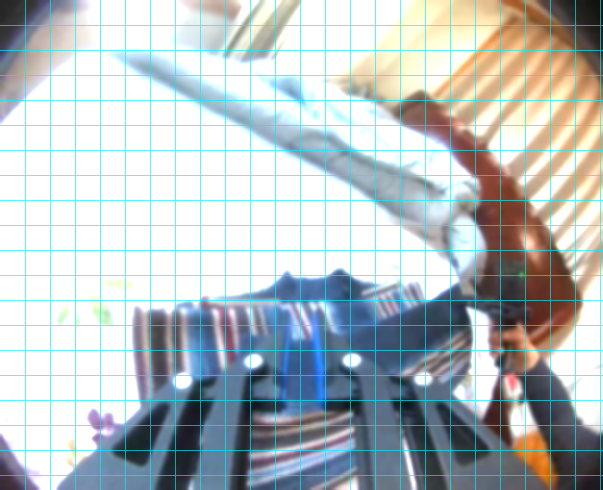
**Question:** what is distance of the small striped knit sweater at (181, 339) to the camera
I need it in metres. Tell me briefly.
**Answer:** Around 0.216 m.

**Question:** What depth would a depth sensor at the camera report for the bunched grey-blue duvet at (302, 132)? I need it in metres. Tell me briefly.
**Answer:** Roughly 0.656 m.

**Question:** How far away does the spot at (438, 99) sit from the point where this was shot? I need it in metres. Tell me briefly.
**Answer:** Approximately 1.100 m.

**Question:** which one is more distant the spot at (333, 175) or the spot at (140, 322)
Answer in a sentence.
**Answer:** The spot at (333, 175) is farther.

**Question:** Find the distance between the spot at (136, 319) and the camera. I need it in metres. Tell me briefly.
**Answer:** Maybe 0.186 m.

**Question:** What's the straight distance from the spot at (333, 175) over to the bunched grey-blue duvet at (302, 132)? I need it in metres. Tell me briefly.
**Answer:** Just about 0.176 m.

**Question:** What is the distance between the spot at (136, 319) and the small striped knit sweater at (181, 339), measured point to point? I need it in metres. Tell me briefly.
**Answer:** Around 0.055 m, point to point.

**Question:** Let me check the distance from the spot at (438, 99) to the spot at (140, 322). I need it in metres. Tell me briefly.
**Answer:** Close to 1.838 m.

